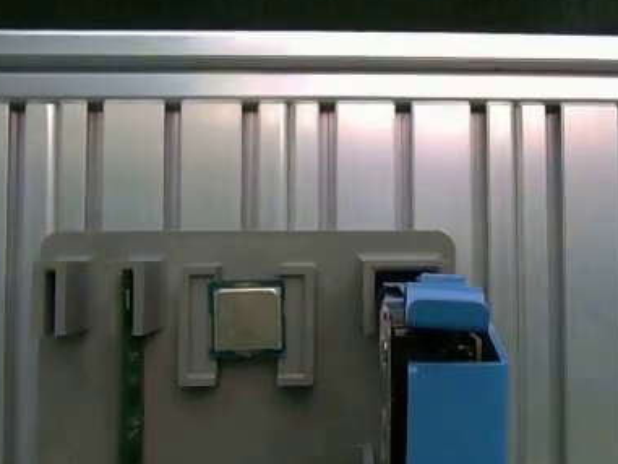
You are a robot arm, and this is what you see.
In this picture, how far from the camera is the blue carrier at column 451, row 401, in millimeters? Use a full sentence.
The distance from the camera to the blue carrier at column 451, row 401 is 120 mm.
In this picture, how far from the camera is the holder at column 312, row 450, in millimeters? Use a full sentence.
The distance from the camera to the holder at column 312, row 450 is 320 mm.
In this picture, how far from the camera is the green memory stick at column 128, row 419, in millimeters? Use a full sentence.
The distance from the camera to the green memory stick at column 128, row 419 is 313 mm.
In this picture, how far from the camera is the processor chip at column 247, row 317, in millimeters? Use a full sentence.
The distance from the camera to the processor chip at column 247, row 317 is 311 mm.
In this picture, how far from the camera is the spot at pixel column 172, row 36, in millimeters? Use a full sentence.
The distance from the camera to the spot at pixel column 172, row 36 is 342 mm.
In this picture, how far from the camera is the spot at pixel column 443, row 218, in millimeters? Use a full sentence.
The distance from the camera to the spot at pixel column 443, row 218 is 328 mm.
